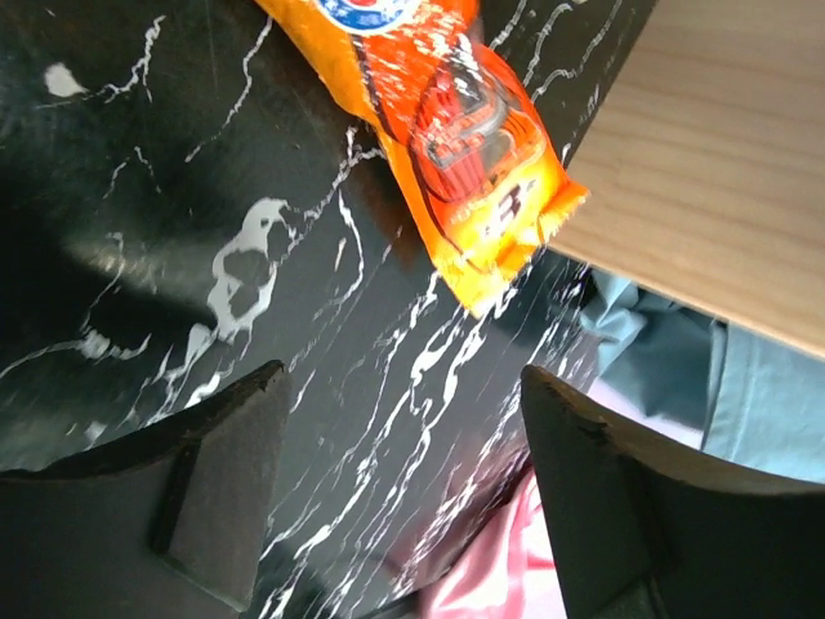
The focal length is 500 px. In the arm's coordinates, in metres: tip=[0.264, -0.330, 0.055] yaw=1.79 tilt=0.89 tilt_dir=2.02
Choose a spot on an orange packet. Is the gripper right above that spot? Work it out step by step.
Orange packet: pixel (451, 129)
Spot straight below the gripper: (307, 315)
Offset right in the picture ≈ 0.031 m
Offset up in the picture ≈ 0.064 m
Picture right, in the arm's axes = (cos(yaw), sin(yaw)) = (cos(1.79), sin(1.79)) = (-0.217, 0.976)
Picture up, in the arm's axes = (-sin(yaw), cos(yaw)) = (-0.976, -0.217)
Move = offset right × picture right + offset up × picture up = 0.031 × (-0.217, 0.976) + 0.064 × (-0.976, -0.217) = (-0.069, 0.016) m
New position = tip + move = (0.264, -0.330) + (-0.069, 0.016) = (0.195, -0.314) m
Length of the move = √((-0.069)² + 0.016²) = 0.071 m
Lined up (within 0.02 m)? 0.071 ≥ 0.02, so no
